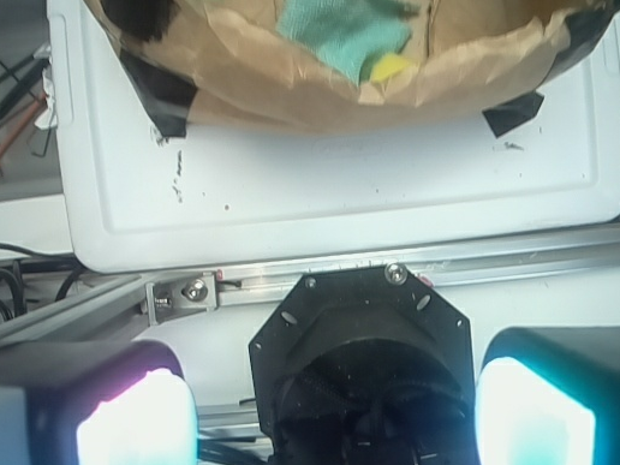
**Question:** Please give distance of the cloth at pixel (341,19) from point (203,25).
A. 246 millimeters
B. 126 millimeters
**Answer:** B.

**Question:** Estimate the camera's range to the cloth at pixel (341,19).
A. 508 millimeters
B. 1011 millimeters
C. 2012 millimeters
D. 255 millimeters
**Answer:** D.

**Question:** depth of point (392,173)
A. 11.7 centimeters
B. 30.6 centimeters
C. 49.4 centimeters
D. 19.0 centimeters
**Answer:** B.

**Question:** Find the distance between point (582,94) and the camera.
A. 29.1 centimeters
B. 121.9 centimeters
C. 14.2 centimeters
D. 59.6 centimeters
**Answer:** A.

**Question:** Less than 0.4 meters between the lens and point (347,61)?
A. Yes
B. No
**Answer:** A.

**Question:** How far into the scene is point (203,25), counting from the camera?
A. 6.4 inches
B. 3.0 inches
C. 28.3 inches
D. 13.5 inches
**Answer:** A.

